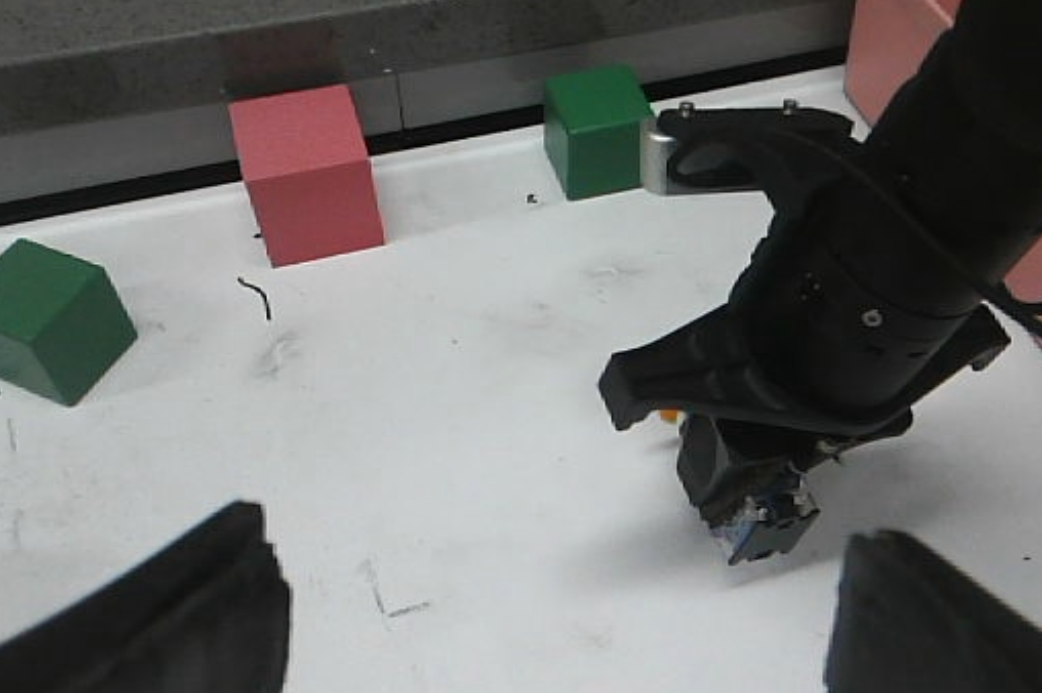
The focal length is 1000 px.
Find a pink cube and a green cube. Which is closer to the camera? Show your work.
Pink cube: pixel (302, 150), depth ≈ 47.9 cm
Green cube: pixel (42, 318), depth ≈ 42.7 cm
Compare the depths: 42.7 < 47.9
Answer: green cube
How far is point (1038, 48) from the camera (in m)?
0.22
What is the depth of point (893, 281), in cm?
28.1
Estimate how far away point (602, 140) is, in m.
0.52
